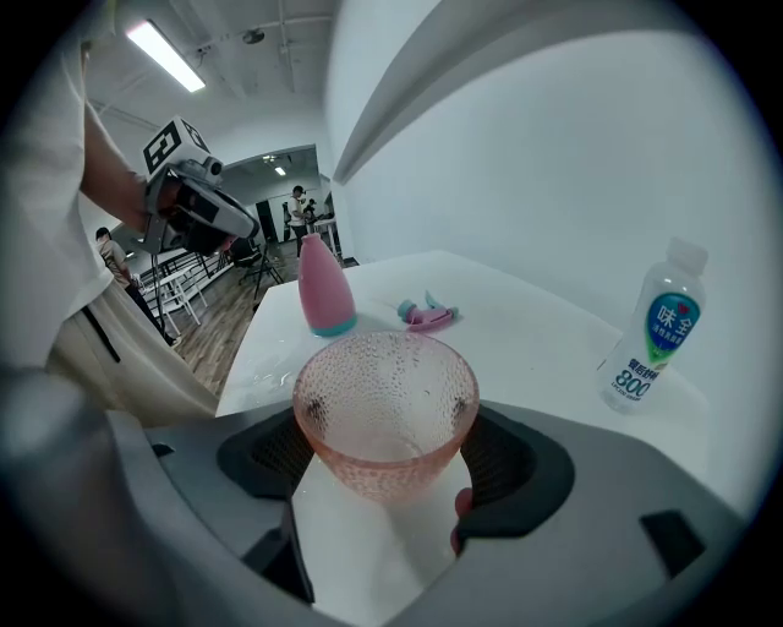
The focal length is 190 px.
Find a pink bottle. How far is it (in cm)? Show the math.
Position in the image: (324, 293)
Opposite edges: (298, 290), (346, 279)
Span in the image = √((346 − 298)² + (290 − 279)²) = 49 px
Actual span ≈ 7.3 cm
Distance from the camera = focal length × actual span / span in the image = 190 × 7.3 / 49 = 28.3 cm
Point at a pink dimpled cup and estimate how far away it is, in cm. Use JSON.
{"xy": [384, 405], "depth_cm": 10.6}
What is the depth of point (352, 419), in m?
0.102
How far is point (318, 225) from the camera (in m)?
3.772
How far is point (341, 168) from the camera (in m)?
1.990
